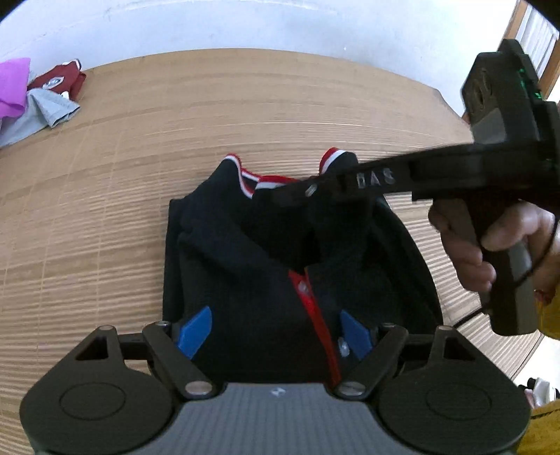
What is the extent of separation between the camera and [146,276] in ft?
0.678

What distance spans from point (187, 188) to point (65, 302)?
174 mm

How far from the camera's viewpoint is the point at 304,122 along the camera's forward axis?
1.258ft

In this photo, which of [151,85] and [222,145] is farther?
[151,85]

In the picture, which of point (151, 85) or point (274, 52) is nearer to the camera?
point (151, 85)

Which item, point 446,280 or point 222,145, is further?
point 222,145

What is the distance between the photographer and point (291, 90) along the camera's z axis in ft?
1.480

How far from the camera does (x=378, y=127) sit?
426mm

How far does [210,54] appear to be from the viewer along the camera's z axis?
52.8cm

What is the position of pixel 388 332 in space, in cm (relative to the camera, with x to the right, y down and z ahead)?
(4.3, 3.4, 9.1)

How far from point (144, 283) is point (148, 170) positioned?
146 mm

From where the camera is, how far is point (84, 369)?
0.055 meters

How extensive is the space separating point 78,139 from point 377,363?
17.81 inches

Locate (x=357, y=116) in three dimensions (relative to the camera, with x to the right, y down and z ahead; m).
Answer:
(0.150, -0.244, 0.437)

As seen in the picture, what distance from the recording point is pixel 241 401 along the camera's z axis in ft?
0.178

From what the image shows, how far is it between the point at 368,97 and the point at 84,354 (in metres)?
0.642

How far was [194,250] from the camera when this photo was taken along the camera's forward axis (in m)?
0.179
